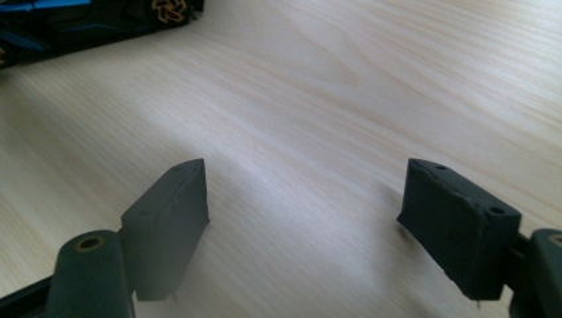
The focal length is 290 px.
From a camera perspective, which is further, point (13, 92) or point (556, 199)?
point (13, 92)

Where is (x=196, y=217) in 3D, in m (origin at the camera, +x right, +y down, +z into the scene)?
(-0.024, 0.017, 0.082)

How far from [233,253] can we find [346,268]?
40mm

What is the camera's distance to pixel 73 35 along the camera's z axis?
14.3 cm

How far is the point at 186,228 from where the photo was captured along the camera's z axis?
75 millimetres

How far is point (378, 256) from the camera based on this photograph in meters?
0.101

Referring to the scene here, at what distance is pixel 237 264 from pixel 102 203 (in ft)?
0.193

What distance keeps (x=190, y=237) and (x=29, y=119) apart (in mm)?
111

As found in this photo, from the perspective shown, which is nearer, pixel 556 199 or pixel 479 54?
pixel 556 199

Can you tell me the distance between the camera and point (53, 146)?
0.124 metres

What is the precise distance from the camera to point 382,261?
0.100 m

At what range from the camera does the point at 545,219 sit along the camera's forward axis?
0.347 feet

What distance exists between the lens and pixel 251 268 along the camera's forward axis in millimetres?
100

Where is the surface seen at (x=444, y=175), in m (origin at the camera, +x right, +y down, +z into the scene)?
(0.044, 0.005, 0.077)

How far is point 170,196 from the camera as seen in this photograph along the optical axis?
0.068 metres

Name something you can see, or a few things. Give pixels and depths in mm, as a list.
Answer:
- car (80, 23): 140 mm

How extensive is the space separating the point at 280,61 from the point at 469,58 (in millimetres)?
94

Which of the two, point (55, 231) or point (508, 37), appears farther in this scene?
point (508, 37)
